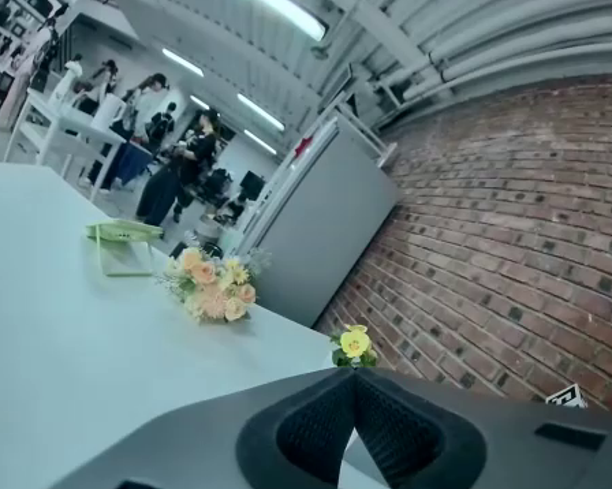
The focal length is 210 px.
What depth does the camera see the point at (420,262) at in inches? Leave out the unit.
31.4
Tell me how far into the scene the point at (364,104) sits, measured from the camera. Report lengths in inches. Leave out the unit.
80.9
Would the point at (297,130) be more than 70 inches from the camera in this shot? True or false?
true
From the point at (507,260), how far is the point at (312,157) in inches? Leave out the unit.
35.0
